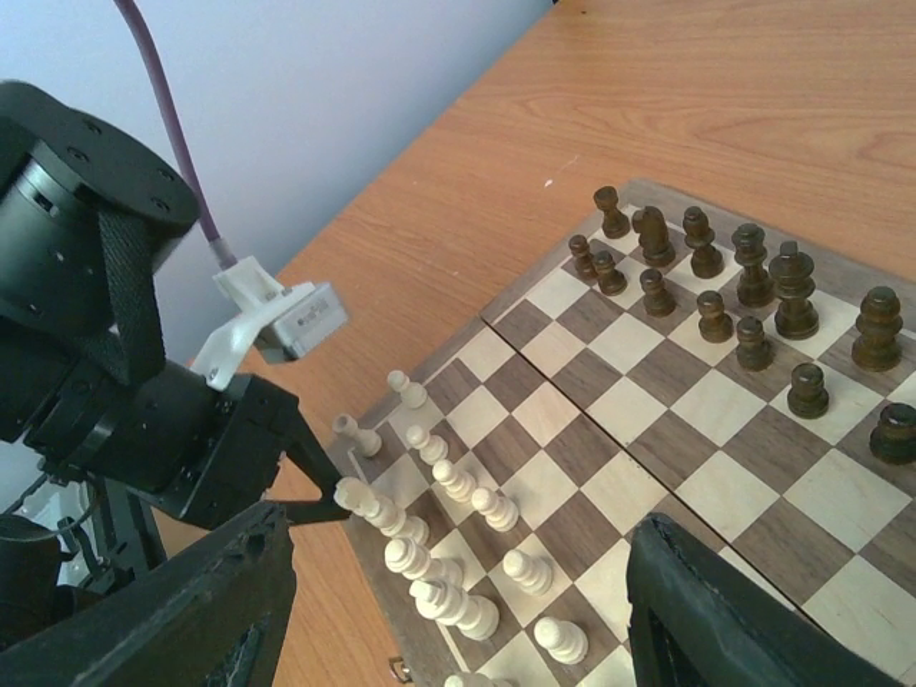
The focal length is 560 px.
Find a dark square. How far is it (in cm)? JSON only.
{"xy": [577, 536], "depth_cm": 25.4}
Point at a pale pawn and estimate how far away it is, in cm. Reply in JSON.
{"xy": [564, 640], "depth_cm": 21.4}
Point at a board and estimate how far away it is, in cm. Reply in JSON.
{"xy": [580, 404], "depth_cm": 29.3}
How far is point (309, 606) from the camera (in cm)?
33.0
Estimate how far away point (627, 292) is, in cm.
32.3
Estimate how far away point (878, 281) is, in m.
0.258
